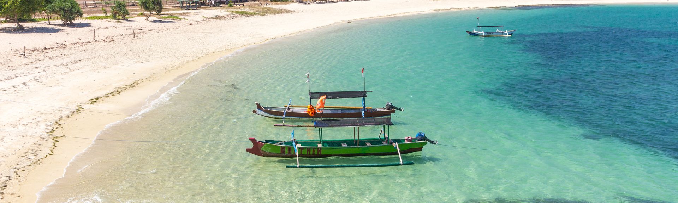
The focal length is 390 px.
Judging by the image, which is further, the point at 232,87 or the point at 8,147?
the point at 232,87

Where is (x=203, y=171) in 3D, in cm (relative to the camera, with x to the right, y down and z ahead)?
(-622, 320, 1789)

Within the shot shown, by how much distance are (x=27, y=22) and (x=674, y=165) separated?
201ft

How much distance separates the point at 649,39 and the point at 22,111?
70.8 metres

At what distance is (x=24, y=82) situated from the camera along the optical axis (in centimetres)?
2669

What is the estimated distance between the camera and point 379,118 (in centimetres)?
1955

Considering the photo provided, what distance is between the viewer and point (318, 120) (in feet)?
64.8

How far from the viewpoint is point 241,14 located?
2756 inches

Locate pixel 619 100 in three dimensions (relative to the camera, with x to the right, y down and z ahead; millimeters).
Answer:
(20032, -88, 27859)

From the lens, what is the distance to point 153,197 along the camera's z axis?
51.0 ft

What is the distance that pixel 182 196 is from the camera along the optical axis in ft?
51.5

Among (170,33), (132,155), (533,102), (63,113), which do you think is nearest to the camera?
(132,155)

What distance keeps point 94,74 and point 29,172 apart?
16436 millimetres

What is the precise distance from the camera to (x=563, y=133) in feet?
73.3

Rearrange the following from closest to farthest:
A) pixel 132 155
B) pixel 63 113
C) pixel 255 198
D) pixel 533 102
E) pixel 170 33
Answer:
pixel 255 198 → pixel 132 155 → pixel 63 113 → pixel 533 102 → pixel 170 33

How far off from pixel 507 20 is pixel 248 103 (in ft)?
224

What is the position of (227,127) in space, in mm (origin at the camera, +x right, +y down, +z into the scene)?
(-6580, 1512, 23016)

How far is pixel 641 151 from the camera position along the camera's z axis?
65.5 feet

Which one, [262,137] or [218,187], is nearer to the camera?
[218,187]

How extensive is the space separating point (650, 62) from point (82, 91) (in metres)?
51.2

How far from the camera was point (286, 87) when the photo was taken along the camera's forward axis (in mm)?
31078

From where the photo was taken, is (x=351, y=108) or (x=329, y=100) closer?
(x=351, y=108)

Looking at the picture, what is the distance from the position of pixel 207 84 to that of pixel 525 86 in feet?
84.8
